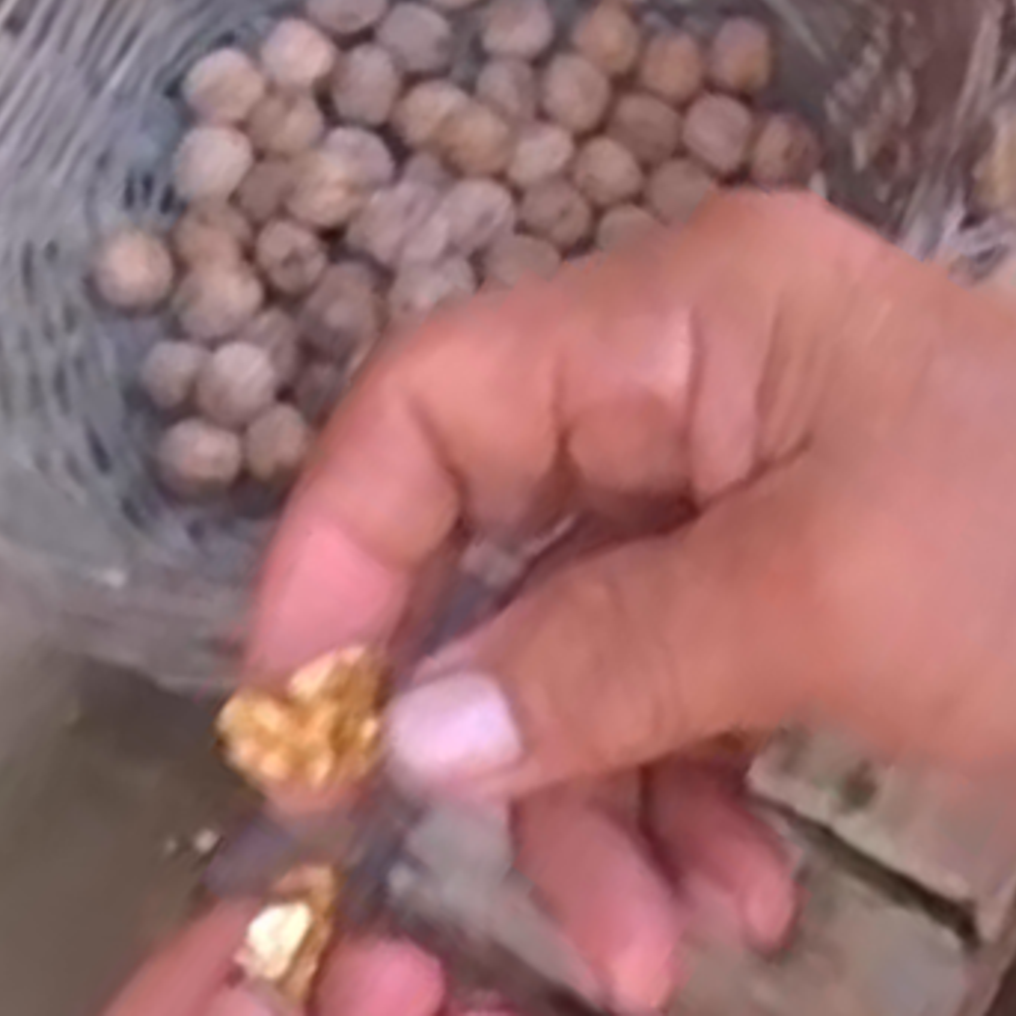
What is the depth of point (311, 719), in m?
0.272
